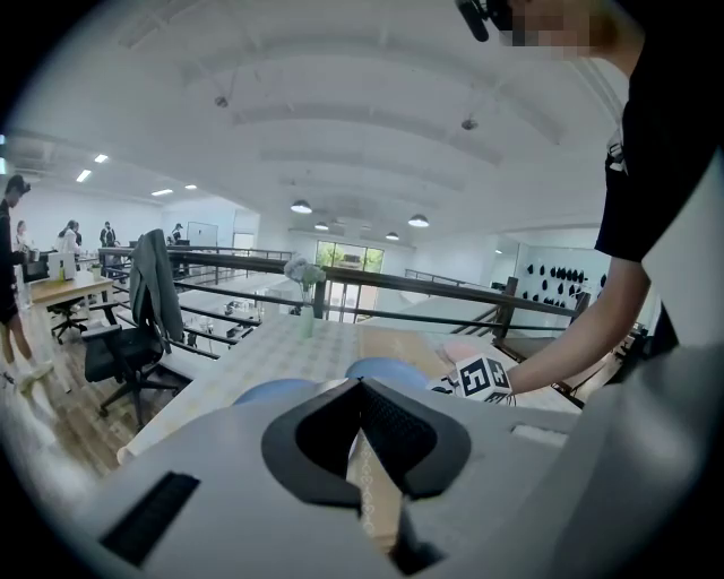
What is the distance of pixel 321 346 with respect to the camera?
2.012 feet

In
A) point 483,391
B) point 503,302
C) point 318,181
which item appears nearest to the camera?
point 483,391

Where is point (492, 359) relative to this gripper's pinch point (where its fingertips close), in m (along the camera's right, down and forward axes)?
(0.220, 0.064, 0.134)

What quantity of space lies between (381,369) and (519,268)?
16.313 ft

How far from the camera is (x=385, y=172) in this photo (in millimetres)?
3531

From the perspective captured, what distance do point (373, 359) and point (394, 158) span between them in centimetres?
404.2

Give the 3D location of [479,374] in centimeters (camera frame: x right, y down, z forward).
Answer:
(19.3, 13.6, 23.2)

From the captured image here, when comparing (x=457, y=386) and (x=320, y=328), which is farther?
(x=320, y=328)

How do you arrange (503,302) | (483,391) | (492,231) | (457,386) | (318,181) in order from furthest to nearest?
1. (318,181)
2. (492,231)
3. (503,302)
4. (457,386)
5. (483,391)

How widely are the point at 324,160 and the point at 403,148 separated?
179.4 cm

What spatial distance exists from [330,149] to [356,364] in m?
4.198

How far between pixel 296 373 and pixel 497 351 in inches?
38.16

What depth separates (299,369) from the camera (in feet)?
1.526

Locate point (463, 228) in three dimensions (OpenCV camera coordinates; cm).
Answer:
(246.2, -152.6, 364.3)

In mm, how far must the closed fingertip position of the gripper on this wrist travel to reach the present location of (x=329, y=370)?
433

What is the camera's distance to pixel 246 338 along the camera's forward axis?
1.818ft

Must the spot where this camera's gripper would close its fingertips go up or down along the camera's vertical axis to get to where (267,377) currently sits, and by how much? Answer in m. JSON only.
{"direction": "down", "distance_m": 0.177}

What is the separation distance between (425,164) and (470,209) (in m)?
1.448

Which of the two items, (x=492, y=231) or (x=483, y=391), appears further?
(x=492, y=231)

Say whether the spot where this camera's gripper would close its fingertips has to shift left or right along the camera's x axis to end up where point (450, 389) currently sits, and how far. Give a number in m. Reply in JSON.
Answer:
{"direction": "right", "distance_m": 0.168}

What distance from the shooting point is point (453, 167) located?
9.496 feet

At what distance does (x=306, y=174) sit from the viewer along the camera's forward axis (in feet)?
12.589

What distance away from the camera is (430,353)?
0.678 meters

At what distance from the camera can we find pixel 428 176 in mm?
3362

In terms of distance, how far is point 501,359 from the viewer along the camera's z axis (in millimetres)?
661

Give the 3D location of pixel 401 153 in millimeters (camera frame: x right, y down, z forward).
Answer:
(813, -2846, 2891)

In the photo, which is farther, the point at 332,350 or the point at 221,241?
the point at 221,241
